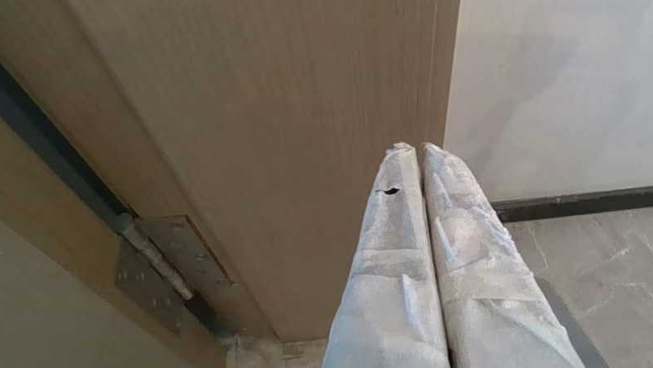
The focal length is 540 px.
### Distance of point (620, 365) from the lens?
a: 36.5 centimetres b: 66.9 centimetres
b

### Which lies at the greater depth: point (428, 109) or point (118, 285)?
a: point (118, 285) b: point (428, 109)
a

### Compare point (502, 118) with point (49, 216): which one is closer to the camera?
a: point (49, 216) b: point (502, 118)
a

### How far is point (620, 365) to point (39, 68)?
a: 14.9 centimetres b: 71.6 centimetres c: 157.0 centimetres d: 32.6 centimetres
b

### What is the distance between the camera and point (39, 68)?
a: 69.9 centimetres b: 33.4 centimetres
b

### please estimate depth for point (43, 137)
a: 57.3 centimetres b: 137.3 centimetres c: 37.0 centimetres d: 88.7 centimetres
c

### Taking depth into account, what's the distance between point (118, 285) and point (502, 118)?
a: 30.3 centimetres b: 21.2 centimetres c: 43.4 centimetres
c

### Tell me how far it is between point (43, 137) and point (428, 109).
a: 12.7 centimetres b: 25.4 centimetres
b

